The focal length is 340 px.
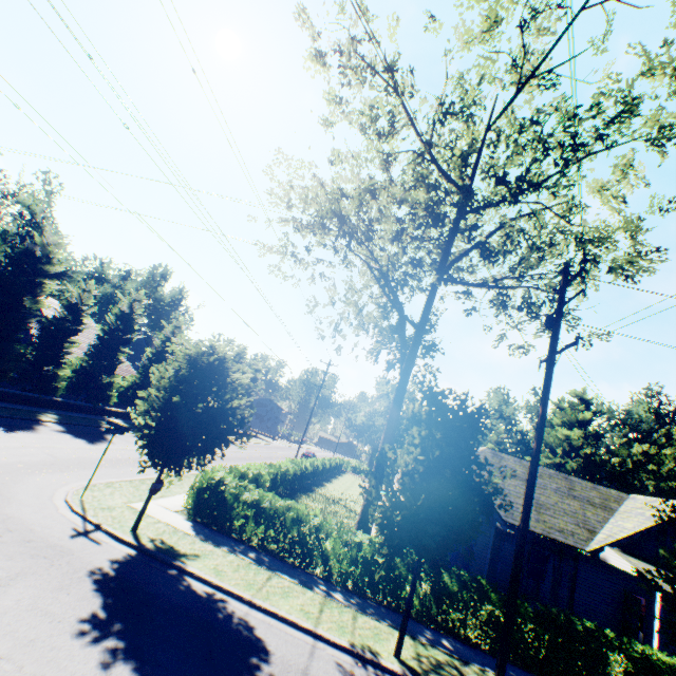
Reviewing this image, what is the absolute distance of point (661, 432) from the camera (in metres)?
60.2

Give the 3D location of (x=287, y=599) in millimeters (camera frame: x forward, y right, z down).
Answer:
(9289, -1379, 7185)

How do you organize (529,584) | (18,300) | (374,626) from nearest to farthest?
(374,626) < (529,584) < (18,300)

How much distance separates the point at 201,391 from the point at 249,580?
572 centimetres

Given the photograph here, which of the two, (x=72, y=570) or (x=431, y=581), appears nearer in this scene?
(x=72, y=570)

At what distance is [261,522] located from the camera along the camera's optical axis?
479 inches

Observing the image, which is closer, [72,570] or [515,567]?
[72,570]

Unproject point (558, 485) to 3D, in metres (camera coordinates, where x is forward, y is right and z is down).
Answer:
(23.70, 15.44, 10.33)

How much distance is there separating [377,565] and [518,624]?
4438mm

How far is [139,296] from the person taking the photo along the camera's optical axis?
29953 mm

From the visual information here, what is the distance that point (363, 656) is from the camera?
26.3 ft

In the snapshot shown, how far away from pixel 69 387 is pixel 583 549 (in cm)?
3650

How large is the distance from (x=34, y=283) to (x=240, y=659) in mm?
23410

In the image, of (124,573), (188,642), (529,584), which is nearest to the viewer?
(188,642)

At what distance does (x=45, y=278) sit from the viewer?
21422 millimetres

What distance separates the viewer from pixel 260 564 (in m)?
10.8

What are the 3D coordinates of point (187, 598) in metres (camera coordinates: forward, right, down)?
(7.95, -3.54, 6.12)

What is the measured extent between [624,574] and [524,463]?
778 cm

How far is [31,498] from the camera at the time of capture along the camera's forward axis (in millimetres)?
9984

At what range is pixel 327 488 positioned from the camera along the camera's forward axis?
108 feet

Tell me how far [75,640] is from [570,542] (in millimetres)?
23405

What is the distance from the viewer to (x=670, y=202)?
14195 millimetres

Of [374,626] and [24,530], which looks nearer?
[24,530]
